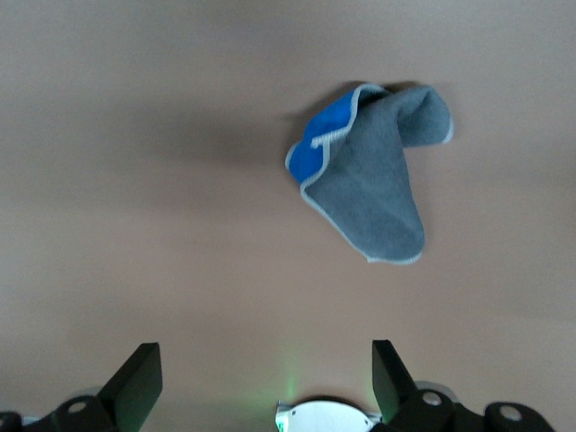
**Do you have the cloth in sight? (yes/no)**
Yes

